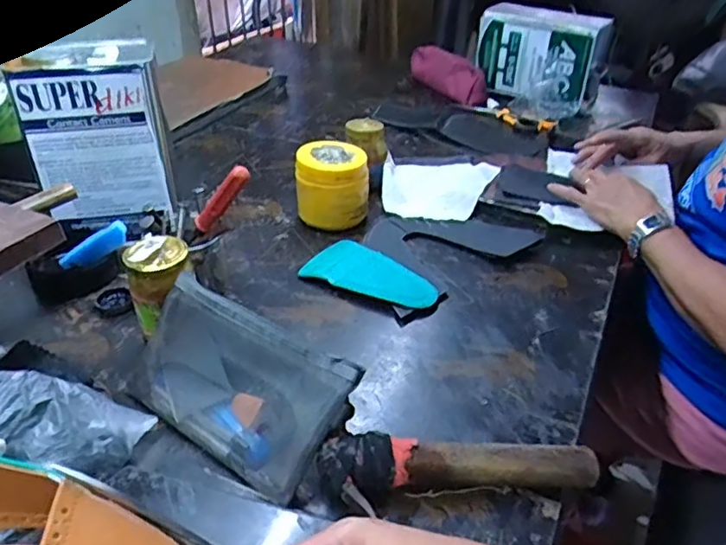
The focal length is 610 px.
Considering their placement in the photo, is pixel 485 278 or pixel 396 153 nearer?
pixel 485 278

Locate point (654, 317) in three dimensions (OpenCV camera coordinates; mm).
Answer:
(369, 56, 774)

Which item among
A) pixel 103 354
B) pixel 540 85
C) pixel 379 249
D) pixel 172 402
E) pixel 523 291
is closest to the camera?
pixel 172 402

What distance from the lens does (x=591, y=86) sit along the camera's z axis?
1.220m

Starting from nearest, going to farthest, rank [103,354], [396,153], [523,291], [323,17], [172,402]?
[172,402]
[103,354]
[523,291]
[396,153]
[323,17]

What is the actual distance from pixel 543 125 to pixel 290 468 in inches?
34.59

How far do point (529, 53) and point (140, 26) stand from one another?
1220mm

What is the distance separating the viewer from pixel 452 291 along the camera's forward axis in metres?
0.713

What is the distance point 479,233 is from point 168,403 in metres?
0.468

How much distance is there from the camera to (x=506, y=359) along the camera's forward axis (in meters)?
0.622

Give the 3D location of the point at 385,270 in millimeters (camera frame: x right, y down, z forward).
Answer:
(28, -3, 744)

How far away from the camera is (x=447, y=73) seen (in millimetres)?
1302

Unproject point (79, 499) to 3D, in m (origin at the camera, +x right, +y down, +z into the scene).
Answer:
(-0.135, 0.108, 0.292)

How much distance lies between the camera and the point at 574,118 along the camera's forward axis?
123.0cm

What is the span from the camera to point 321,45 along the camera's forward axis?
6.691 ft

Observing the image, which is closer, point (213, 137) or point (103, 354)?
point (103, 354)

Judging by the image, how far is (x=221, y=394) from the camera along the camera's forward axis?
1.771 ft

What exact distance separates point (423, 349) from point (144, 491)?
0.978 ft

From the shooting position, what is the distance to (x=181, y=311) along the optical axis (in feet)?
1.884

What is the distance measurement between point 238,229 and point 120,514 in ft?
1.886

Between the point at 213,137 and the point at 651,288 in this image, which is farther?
the point at 213,137

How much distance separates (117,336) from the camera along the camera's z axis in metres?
0.649

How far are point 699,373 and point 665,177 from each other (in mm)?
272
